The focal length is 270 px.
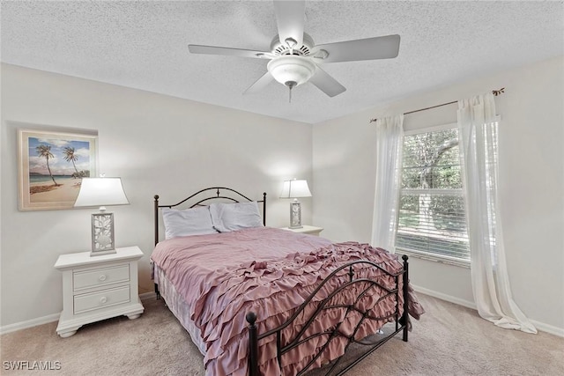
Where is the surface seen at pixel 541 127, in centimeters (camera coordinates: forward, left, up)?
(256, -249, 58)

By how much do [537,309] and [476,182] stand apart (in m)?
1.31

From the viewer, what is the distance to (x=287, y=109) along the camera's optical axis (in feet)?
13.6

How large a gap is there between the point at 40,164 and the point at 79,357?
1.90 metres

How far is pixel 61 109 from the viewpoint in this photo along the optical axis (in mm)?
2811

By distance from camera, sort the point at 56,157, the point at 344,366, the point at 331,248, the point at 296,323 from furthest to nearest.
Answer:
the point at 56,157
the point at 331,248
the point at 344,366
the point at 296,323

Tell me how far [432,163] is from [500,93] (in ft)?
3.20

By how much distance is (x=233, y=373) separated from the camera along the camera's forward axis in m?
1.31

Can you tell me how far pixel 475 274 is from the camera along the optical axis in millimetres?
2861

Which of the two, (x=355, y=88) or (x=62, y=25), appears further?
(x=355, y=88)

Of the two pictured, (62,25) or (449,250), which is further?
(449,250)

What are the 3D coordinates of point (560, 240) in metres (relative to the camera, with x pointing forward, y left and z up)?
(2.46, -2.57, -0.49)

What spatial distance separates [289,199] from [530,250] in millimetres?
3186

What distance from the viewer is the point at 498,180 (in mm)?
2758

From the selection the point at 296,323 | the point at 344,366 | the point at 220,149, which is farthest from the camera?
the point at 220,149

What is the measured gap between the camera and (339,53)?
1795 mm

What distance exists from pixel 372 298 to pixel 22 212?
11.0 ft

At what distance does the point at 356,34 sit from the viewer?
212 cm

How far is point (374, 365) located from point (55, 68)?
13.0 ft

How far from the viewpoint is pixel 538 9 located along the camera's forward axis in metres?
1.83

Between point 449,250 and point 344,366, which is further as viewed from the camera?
point 449,250

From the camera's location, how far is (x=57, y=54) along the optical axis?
2410 millimetres

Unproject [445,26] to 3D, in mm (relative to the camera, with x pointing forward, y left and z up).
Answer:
(2025, -1242, 1226)
